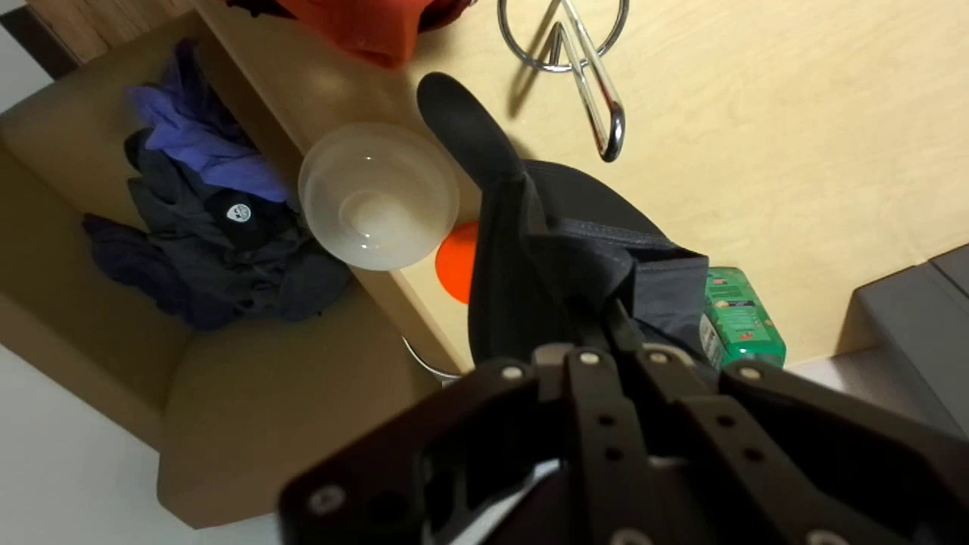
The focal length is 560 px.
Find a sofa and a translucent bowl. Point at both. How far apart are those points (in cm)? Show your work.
Sofa: at (287, 417), depth ≈ 101.5 cm
Translucent bowl: at (378, 197), depth ≈ 66.7 cm
Gap in the image plane ≈ 42.5 cm
Depth gap = 101.5 - 66.7 = 34.8 cm
Straight-line distance = √(gap in the image plane² + depth gap²) = √(42.5² + 34.8²) = 54.9 cm
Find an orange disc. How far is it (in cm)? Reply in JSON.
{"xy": [457, 262], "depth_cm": 74.4}
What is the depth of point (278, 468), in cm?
97.3
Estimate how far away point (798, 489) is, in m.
0.08
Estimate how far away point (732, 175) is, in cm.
69.7
